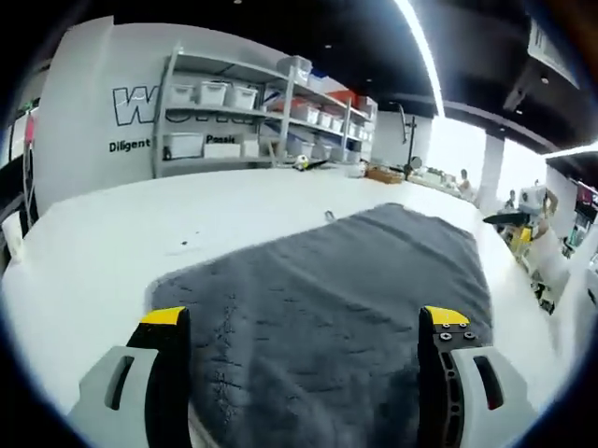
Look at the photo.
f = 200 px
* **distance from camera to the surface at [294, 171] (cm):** 108.6
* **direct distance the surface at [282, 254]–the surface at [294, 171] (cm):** 90.0
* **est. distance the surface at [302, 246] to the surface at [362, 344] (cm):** 16.5
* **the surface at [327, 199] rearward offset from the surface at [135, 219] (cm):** 27.9
